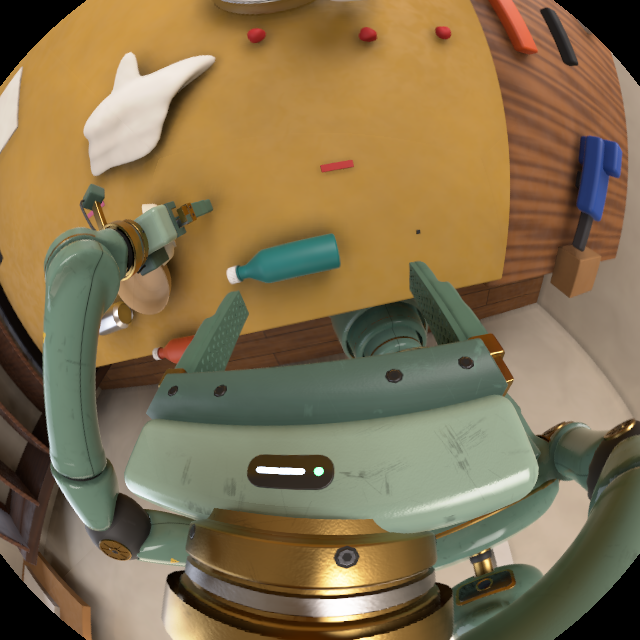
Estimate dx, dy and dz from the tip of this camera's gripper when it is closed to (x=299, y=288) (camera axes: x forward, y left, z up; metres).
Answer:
(0.274, 0.039, 0.036)

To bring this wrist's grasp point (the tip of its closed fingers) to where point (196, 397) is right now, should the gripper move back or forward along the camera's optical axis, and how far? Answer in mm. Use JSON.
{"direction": "back", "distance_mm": 86}

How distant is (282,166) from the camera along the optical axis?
0.987ft

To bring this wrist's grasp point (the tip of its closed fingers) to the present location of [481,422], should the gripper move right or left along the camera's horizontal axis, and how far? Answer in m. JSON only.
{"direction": "right", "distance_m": 0.033}

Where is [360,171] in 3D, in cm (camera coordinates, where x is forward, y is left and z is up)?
(31.1, -6.2, 22.6)

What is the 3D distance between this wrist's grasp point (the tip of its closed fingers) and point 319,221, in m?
0.246

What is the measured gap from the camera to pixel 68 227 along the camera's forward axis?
0.922 ft

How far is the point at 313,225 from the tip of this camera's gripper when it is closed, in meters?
0.246

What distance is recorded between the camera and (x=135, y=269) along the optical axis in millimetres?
202

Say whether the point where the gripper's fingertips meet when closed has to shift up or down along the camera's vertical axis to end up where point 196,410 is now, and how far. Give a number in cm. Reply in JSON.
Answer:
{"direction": "down", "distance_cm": 4.7}

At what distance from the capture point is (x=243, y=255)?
0.381m

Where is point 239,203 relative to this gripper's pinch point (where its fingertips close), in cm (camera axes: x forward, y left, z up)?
(17.7, 12.8, 16.2)

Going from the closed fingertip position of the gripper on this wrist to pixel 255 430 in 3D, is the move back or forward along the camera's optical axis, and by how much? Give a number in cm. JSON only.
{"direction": "back", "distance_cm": 9.8}

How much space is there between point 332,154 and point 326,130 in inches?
1.57

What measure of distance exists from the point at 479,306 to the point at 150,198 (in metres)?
1.785

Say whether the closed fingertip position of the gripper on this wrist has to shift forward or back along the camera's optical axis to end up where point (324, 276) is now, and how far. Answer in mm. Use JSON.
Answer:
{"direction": "forward", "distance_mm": 264}

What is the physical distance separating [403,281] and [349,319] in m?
0.326

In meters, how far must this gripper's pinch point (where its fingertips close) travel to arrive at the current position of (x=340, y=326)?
0.642

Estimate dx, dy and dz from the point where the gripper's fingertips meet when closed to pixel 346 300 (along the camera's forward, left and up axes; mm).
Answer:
(295, -48, 17)

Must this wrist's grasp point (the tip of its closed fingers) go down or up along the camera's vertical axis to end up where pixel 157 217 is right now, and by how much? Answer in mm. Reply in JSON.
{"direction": "up", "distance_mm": 92}
